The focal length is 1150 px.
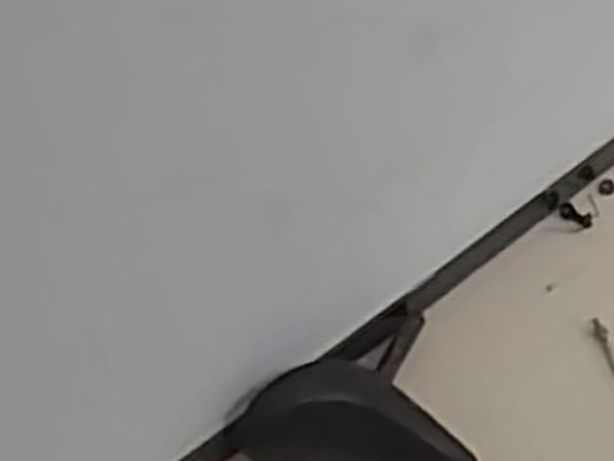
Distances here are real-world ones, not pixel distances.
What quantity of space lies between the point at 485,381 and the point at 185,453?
0.31 m

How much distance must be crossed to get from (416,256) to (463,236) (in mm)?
79

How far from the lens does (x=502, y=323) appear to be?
1232mm

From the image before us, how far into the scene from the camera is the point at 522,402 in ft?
3.85

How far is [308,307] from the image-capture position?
1.06m

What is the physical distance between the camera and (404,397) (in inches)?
43.95

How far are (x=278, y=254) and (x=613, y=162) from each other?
1.727ft

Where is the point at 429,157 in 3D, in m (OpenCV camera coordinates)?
(0.111, -0.066, 1.040)

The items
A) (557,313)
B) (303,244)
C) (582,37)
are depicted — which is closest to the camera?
(303,244)

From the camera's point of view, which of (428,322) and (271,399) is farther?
(428,322)

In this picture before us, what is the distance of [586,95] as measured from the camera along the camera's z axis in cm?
119.5

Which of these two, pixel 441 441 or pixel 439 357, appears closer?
pixel 441 441

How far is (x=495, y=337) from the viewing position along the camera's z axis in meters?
1.22

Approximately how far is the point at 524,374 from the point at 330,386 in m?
0.24

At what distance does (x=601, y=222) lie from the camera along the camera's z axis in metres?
1.30

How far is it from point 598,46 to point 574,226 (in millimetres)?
229

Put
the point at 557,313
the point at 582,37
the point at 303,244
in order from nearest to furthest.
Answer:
the point at 303,244 → the point at 582,37 → the point at 557,313

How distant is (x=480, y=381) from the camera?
46.98 inches

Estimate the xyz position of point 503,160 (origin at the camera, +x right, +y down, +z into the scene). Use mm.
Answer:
(197, -70, 1143)

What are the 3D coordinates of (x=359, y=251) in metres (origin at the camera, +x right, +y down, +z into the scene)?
(0.048, 0.019, 1.054)

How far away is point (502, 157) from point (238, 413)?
35.8cm

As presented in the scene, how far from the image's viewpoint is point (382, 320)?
3.910ft

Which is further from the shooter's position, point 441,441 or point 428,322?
point 428,322
